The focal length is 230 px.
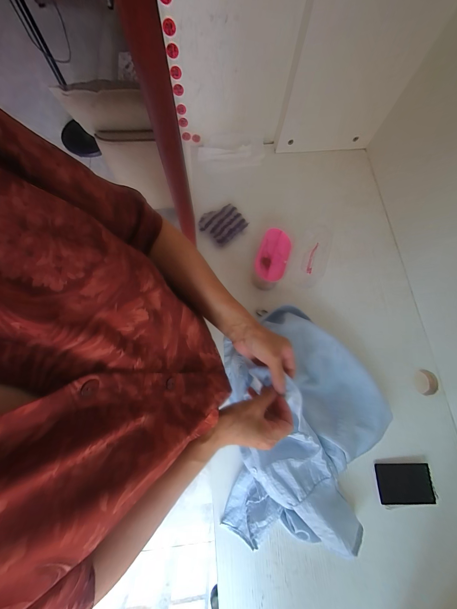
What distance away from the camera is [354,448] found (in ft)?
1.39

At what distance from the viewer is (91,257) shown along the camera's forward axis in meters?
0.18

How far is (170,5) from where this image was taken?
0.41m

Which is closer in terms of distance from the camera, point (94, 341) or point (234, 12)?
point (94, 341)

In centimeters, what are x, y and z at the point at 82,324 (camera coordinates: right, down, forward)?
(-10.5, 1.4, 16.5)

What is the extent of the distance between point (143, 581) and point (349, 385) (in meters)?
1.76

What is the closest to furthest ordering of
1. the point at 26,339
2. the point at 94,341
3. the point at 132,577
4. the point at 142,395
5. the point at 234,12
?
1. the point at 26,339
2. the point at 94,341
3. the point at 142,395
4. the point at 234,12
5. the point at 132,577

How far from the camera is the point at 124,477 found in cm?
17.6

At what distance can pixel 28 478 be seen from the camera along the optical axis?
0.13 meters

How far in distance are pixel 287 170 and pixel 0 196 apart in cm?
69.7

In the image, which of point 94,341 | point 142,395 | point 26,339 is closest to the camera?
point 26,339

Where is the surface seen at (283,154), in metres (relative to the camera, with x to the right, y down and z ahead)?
(0.159, -0.435, 0.666)

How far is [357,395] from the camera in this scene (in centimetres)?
46.6

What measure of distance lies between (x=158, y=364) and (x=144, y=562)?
6.241ft

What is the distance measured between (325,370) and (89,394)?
0.44 meters

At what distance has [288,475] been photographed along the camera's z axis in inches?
15.81

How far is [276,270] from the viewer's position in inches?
19.99

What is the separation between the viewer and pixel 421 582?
44.1cm

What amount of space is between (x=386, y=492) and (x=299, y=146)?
0.86m

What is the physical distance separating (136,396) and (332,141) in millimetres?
805

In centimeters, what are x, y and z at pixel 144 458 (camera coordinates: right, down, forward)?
(-7.1, 13.0, 19.3)

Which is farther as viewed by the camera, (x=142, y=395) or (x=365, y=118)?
(x=365, y=118)

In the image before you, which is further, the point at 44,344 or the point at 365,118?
the point at 365,118
